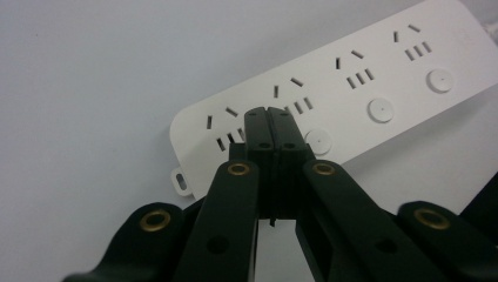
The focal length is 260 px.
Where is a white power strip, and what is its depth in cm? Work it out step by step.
Position in the image: (358, 91)
Edges: (307, 54), (353, 156)
Size in the image = sqrt((353 - 307)^2 + (156 - 54)^2) = 112 px
Actual size ≈ 6.5 cm
Distance = focal length * actual size / size in the image = 260 * 6.5 / 112 = 15.1 cm
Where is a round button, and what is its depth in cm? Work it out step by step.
Position in the image: (381, 111)
Edges: (368, 111), (392, 111)
Size in the image = 392 - 368 = 24 px
Actual size ≈ 1.4 cm
Distance = focal length * actual size / size in the image = 260 * 1.4 / 24 = 15.2 cm
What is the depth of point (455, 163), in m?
0.169
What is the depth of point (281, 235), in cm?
15.6
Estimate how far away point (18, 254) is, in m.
0.152
